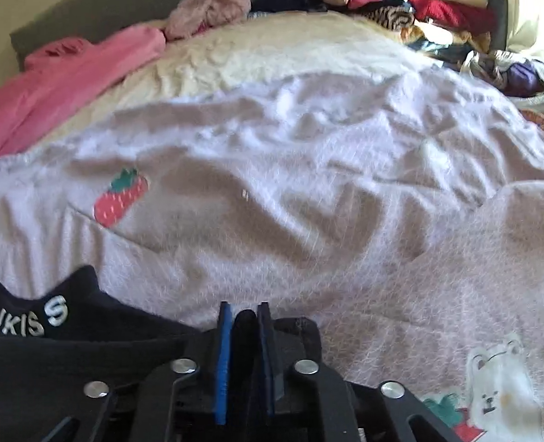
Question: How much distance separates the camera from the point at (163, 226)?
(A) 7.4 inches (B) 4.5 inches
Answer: A

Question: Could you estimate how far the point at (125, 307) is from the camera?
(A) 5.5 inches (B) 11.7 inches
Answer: A

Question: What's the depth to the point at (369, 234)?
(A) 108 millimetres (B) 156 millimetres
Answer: B

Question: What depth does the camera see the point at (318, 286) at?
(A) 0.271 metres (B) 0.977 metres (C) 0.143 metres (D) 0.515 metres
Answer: C

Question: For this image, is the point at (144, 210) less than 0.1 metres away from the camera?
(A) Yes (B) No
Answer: B

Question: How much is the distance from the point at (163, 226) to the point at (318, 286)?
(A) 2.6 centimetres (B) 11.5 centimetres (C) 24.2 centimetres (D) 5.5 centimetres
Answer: B

